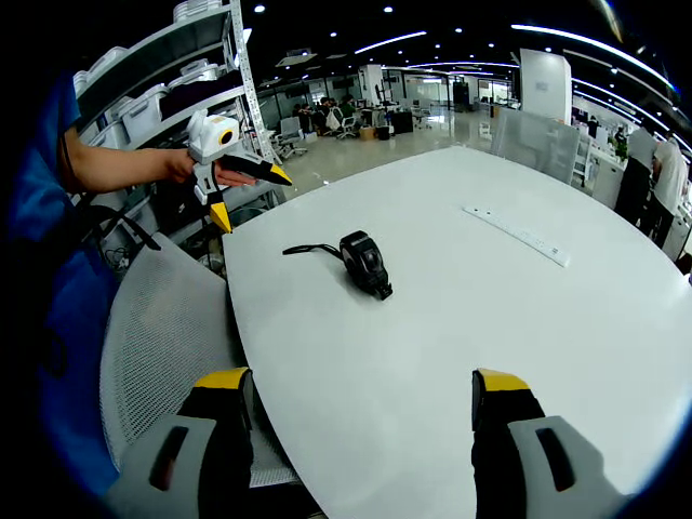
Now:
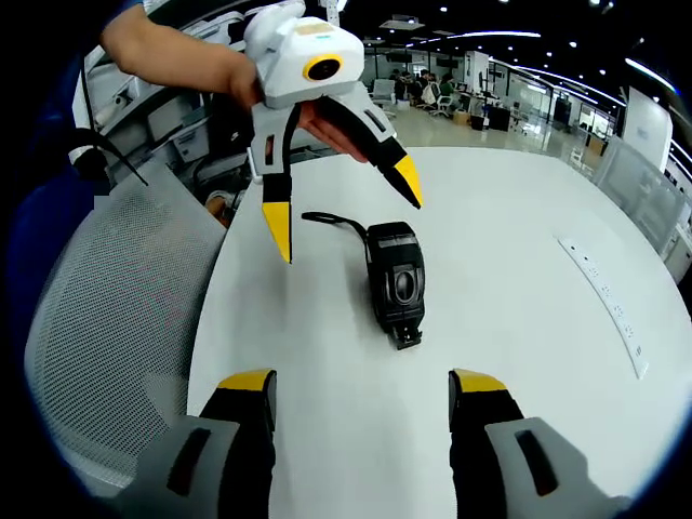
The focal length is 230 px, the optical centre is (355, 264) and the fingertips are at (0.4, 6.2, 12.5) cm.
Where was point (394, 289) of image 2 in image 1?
[368, 264]
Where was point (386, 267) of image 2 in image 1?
[359, 253]
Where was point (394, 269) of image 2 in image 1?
[364, 253]
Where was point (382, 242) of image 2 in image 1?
[352, 243]
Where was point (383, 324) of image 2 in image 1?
[367, 290]
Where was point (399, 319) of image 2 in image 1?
[375, 282]
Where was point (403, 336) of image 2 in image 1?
[382, 291]
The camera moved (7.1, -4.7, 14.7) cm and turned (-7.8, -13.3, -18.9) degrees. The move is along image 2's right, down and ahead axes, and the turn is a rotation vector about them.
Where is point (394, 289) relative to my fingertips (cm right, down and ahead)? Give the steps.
In image 1: (368, 264)
Lens distortion: small
Without the rotation = (368, 264) rotated by (7.8, 13.3, 18.9) degrees = (427, 246)
Shift in y = 246 − 289 = -43 px
Pixels from centre = 246 − 264 = -18 px
Depth = (focal length × move down − pixels from centre × move ahead) ÷ shift = (230 × (-4.7) − (-18) × 14.7) ÷ (-43) = (-1081 − (-264.6)) ÷ (-43) = -816.4 ÷ (-43) = 19.0 cm
Right of the camera = (x − centre x) × depth ÷ focal length = (394 − 355) × 19.0 ÷ 230 = 3.2 cm
Down from the camera = (y − centre y) × depth ÷ focal length = (289 − 264) × 19.0 ÷ 230 = 2.1 cm
From the fingertips = (right, down, depth) − fingertips = (3.2, 2.1, 19.0) − (0.4, 6.2, 12.5) = (2.8, -4.1, 6.5) cm
Is that point where the fingertips would close? no
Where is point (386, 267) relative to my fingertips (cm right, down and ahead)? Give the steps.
In image 1: (359, 253)
Lens distortion: small
Without the rotation = (359, 253) rotated by (7.8, 13.3, 18.9) degrees = (422, 232)
Shift in x = 422 − 386 = 36 px
Pixels from centre = 422 − 355 = 67 px
Depth = (focal length × move right − pixels from centre × move ahead) ÷ shift = (230 × 7.1 − 67 × 14.7) ÷ 36 = (1633 − 984.9) ÷ 36 = 648.1 ÷ 36 = 18.0 cm
Right of the camera = (x − centre x) × depth ÷ focal length = (386 − 355) × 18.0 ÷ 230 = 2.4 cm
Down from the camera = (y − centre y) × depth ÷ focal length = (267 − 264) × 18.0 ÷ 230 = 0.2 cm
From the fingertips = (right, down, depth) − fingertips = (2.4, 0.2, 18.0) − (0.4, 6.2, 12.5) = (2.0, -6.0, 5.5) cm
Is that point where the fingertips would close? no
